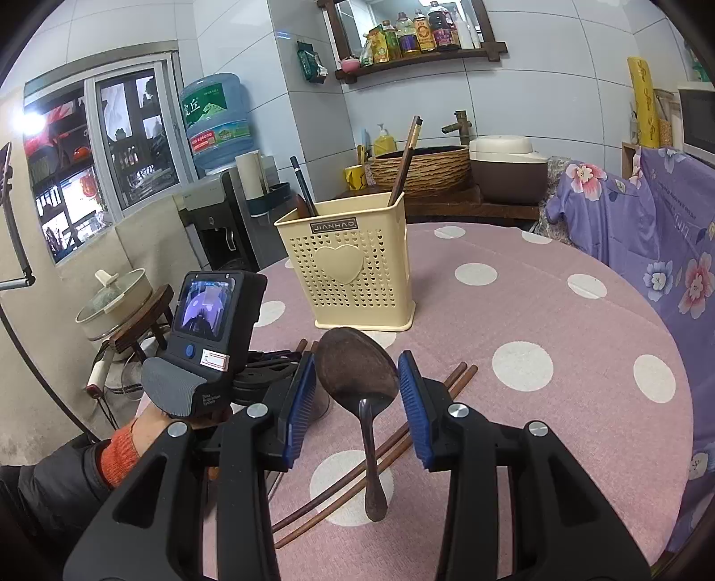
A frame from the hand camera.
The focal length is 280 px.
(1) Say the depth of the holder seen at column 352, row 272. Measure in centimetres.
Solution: 30.3 centimetres.
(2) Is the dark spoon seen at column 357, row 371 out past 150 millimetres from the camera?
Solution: No.
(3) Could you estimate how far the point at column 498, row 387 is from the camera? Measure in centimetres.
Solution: Estimated at 22.4 centimetres.
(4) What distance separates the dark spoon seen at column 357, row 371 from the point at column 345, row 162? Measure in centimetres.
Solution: Somewhere around 121.7 centimetres.
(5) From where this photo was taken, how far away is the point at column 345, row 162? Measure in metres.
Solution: Looks like 1.164 metres.
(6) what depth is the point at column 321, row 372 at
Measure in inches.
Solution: It's 4.5 inches away.
